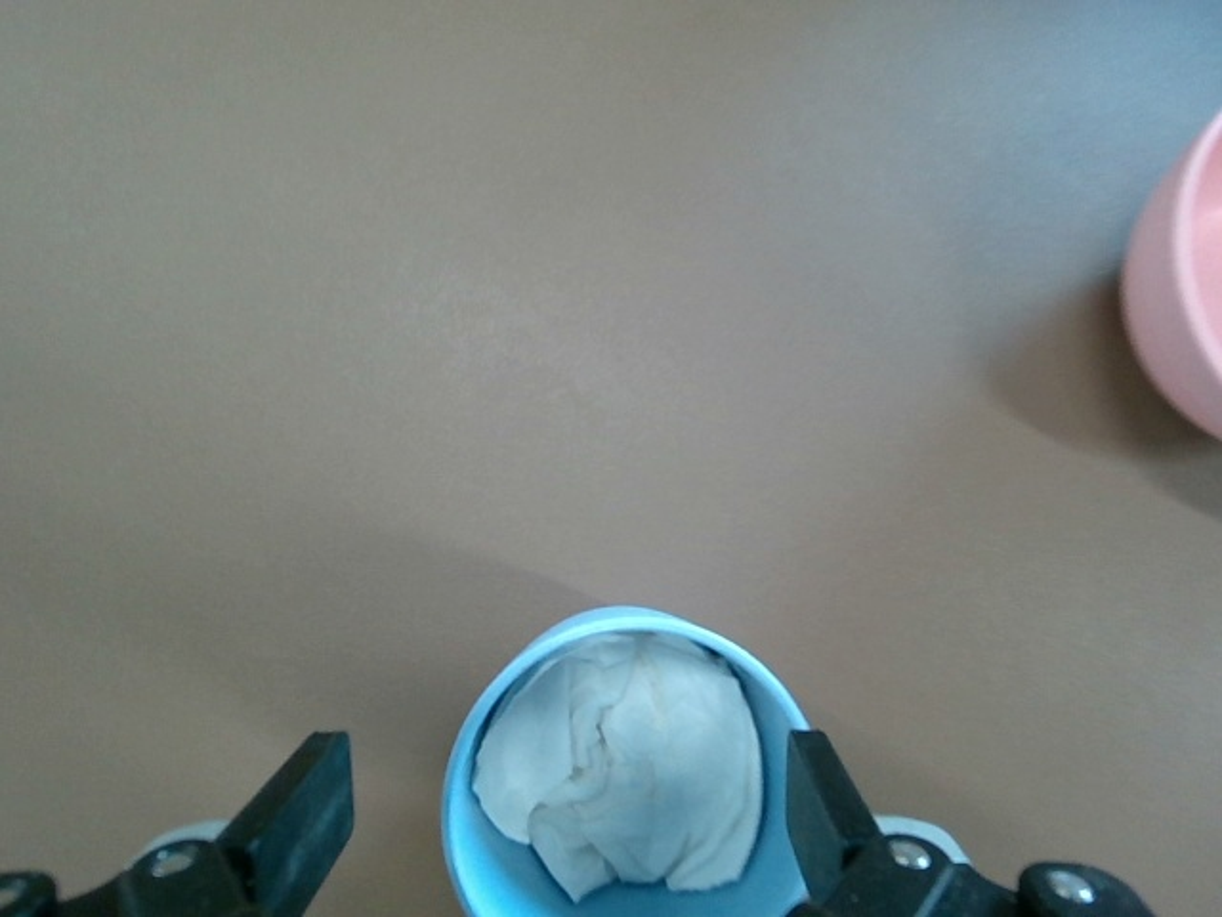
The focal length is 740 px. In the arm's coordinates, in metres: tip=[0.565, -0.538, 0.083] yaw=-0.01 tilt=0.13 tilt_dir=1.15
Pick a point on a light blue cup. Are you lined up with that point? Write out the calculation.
Light blue cup: pixel (499, 874)
Going straight down, the gripper lands at: (572, 707)
Error right in the picture ≈ -0.020 m
Error up in the picture ≈ -0.039 m
Picture right, in the arm's axes = (cos(yaw), sin(yaw)) = (cos(-0.01), sin(-0.01)) = (1.000, -0.010)
Picture up, in the arm's axes = (-sin(yaw), cos(yaw)) = (0.010, 1.000)
Move = error right * picture right + error up * picture up = -0.020 * (1.000, -0.010) + (-0.039) * (0.010, 1.000) = (-0.020, -0.039) m
New position = tip + move = (0.565, -0.538) + (-0.020, -0.039) = (0.545, -0.577) m
Distance to move = sqrt((-0.020)^2 + (-0.039)^2) = 0.044 m
Lined up (within 0.02 m)? 0.044 >= 0.02, so no
